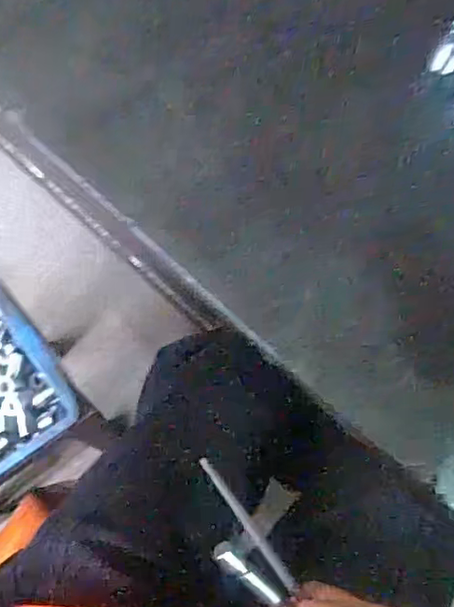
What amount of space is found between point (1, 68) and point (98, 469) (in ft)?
2.766

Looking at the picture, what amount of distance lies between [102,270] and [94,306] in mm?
61

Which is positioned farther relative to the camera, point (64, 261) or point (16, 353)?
point (64, 261)

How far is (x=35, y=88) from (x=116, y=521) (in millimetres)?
849

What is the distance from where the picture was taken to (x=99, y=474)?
1.587 ft

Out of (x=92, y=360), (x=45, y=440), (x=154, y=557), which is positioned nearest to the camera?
(x=154, y=557)

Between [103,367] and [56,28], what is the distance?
56.2cm

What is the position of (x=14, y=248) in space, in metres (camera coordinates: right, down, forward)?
(-0.369, -0.092, 1.000)

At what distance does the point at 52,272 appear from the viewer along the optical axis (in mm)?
967

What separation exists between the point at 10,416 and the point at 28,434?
0.025 metres

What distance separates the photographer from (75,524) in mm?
460

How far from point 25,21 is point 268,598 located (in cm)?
104.8

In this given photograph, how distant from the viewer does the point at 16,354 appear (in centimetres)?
55.5

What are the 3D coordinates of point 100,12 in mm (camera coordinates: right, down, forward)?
(-216, -460, 1046)

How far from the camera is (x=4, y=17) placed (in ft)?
3.443

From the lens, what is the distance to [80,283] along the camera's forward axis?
97.2cm

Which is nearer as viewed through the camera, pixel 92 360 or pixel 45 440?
pixel 45 440

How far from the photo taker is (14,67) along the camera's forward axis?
42.02 inches

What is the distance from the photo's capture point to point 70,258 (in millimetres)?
973

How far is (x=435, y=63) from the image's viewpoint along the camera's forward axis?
467mm

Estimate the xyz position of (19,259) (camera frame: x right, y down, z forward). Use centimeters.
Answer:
(-35.6, -7.4, 98.5)

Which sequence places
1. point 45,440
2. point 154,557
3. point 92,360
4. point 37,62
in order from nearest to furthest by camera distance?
point 154,557 → point 45,440 → point 92,360 → point 37,62

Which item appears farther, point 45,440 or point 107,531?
point 45,440
